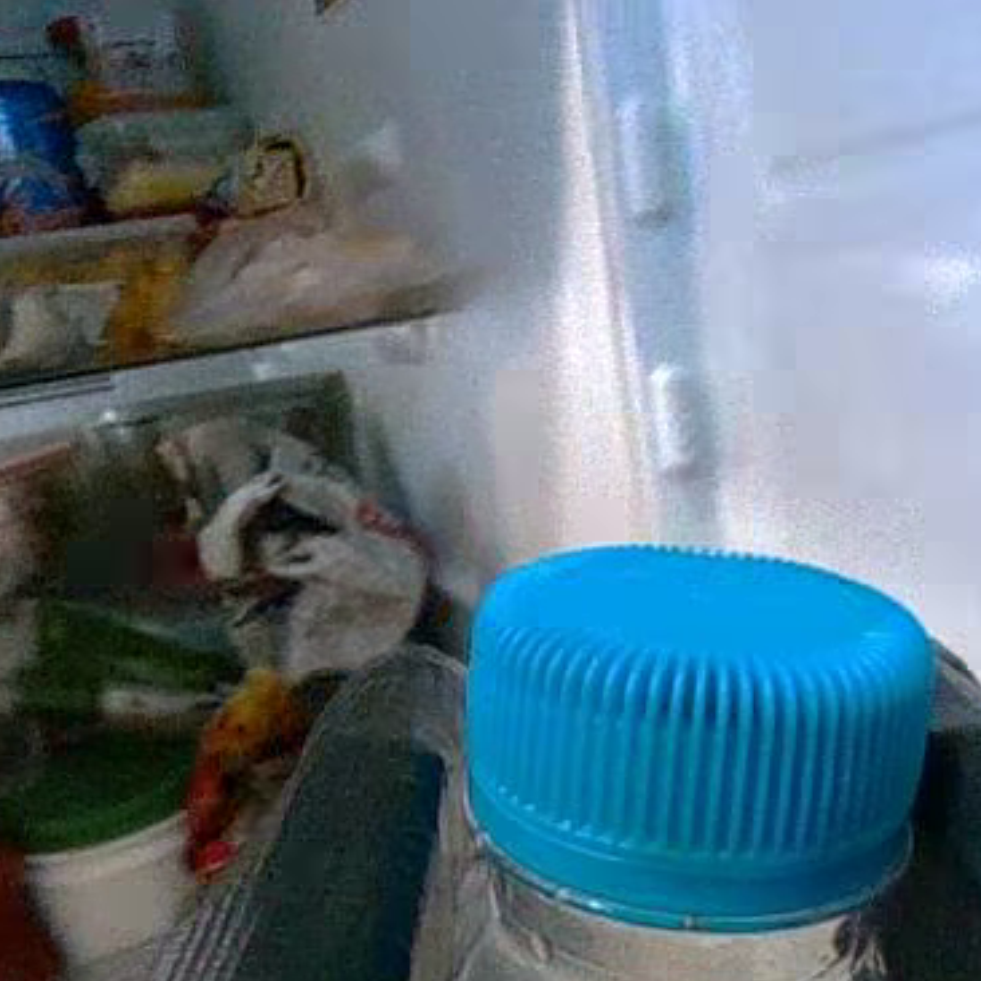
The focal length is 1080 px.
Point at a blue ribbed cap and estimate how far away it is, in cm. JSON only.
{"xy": [698, 727], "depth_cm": 6.0}
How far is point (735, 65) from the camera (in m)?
0.293
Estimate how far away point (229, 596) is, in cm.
57.0
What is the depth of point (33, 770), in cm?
51.5
